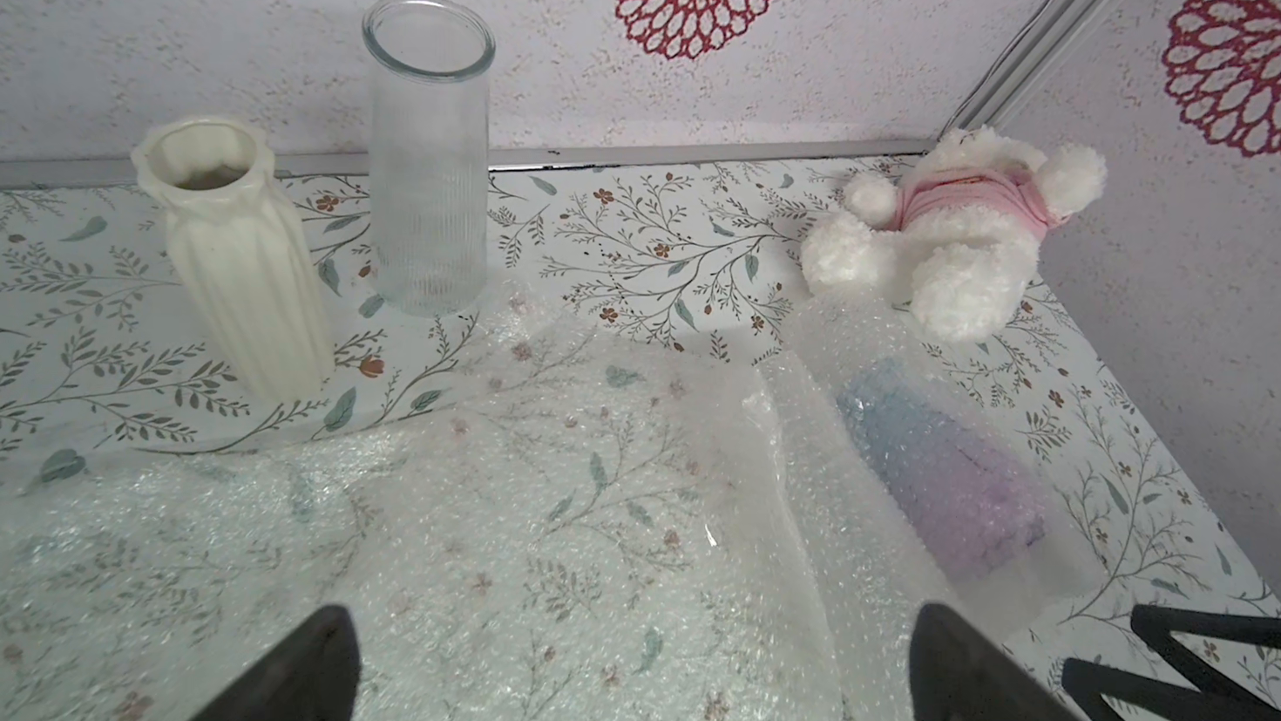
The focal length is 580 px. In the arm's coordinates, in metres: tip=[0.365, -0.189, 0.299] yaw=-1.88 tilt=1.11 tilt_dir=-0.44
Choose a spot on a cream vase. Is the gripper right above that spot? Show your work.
Cream vase: pixel (247, 264)
Where the gripper would land: (508, 717)
Gap right in the picture ≈ -0.149 m
Gap up in the picture ≈ 0.156 m
Picture right, in the arm's axes = (cos(yaw), sin(yaw)) = (cos(-1.88), sin(-1.88)) = (-0.304, -0.953)
Picture up, in the arm's axes = (-sin(yaw), cos(yaw)) = (0.953, -0.304)
Move = gap right * picture right + gap up * picture up = -0.149 * (-0.304, -0.953) + 0.156 * (0.953, -0.304) = (0.194, 0.095) m
Goal = tip + move = (0.365, -0.189) + (0.194, 0.095) = (0.559, -0.094) m
Distance to move = sqrt(0.194^2 + 0.095^2) = 0.216 m
Lined up (within 0.02 m)? 0.216 >= 0.02, so no
